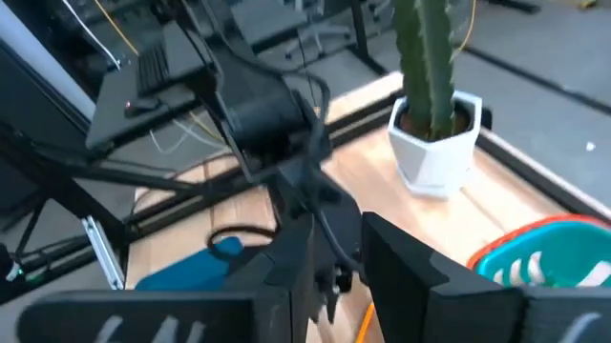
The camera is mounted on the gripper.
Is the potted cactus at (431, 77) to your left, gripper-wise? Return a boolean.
false

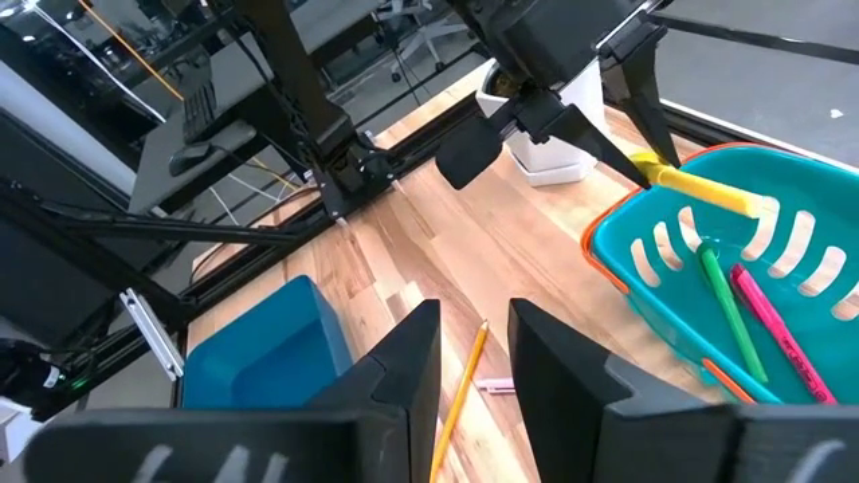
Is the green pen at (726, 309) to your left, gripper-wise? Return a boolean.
false

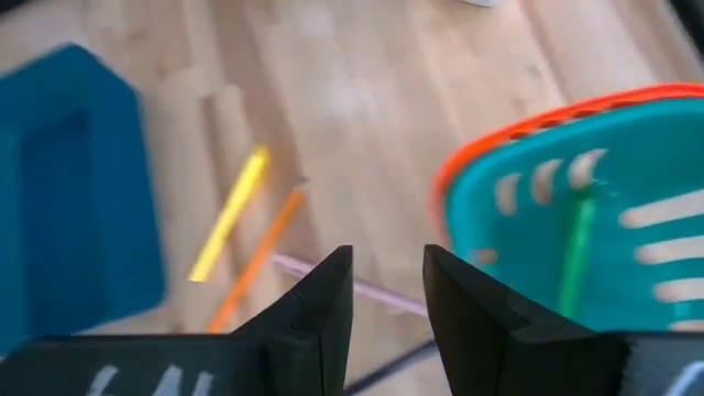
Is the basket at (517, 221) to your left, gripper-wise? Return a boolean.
false

